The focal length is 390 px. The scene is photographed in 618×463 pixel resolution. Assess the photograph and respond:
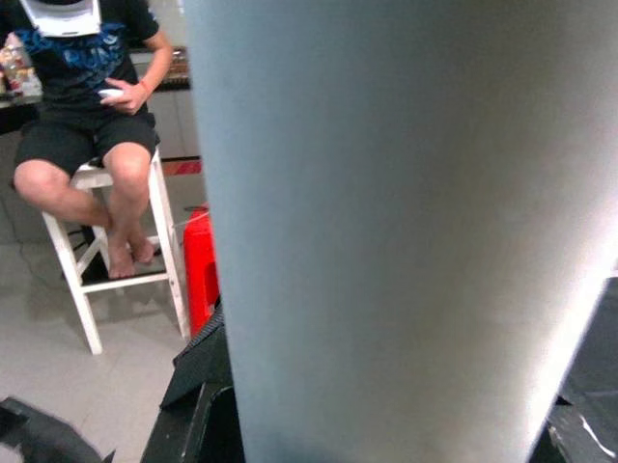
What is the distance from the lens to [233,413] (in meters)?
0.07

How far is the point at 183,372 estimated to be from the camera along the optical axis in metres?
0.07

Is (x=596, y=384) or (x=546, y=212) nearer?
(x=546, y=212)

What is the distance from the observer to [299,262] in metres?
0.05

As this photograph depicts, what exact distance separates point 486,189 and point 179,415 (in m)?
0.06

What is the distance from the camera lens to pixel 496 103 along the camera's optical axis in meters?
0.04

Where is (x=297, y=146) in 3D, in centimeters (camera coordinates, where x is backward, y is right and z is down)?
(-4.2, -0.1, -0.9)

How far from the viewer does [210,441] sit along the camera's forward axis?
2.38 inches

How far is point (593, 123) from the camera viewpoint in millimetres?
39

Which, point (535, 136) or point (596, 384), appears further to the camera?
point (596, 384)

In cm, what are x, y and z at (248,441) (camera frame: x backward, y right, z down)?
(-6.2, -0.9, 3.4)

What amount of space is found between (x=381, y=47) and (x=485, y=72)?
0.034 ft

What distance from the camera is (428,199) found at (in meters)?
0.04

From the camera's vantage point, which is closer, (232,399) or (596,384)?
(232,399)

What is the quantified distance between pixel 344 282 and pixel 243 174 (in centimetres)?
1.8

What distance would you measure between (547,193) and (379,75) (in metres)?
0.02

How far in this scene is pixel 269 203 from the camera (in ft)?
0.15

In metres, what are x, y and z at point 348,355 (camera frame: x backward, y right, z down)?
(-0.052, 0.006, 0.017)

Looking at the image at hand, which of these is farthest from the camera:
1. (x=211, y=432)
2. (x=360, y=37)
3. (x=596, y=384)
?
(x=596, y=384)

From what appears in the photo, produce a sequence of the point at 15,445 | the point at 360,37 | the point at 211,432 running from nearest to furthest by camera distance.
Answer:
the point at 360,37 < the point at 211,432 < the point at 15,445

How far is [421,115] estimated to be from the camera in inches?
1.51
